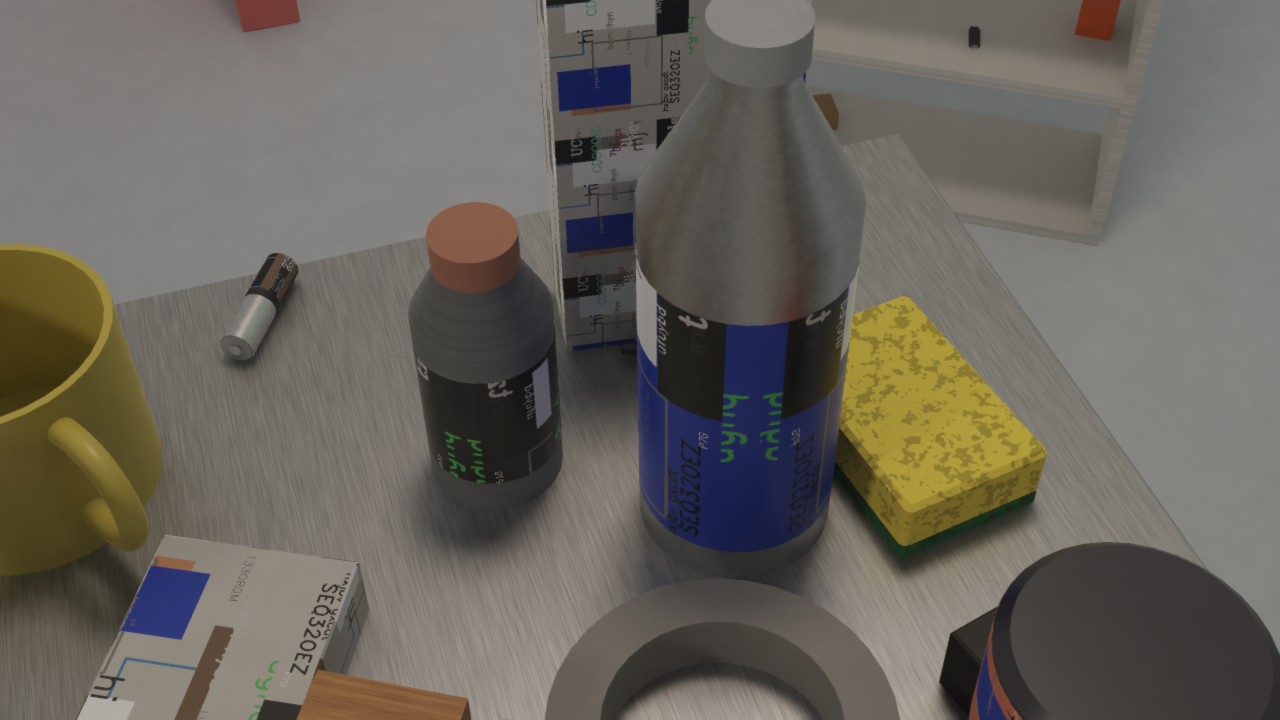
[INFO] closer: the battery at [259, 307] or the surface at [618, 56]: the surface at [618, 56]
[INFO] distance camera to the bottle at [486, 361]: 53 centimeters
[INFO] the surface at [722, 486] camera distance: 52 centimeters
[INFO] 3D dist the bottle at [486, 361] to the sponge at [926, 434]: 16 centimeters
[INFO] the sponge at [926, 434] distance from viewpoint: 57 centimeters
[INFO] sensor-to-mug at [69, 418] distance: 53 centimeters
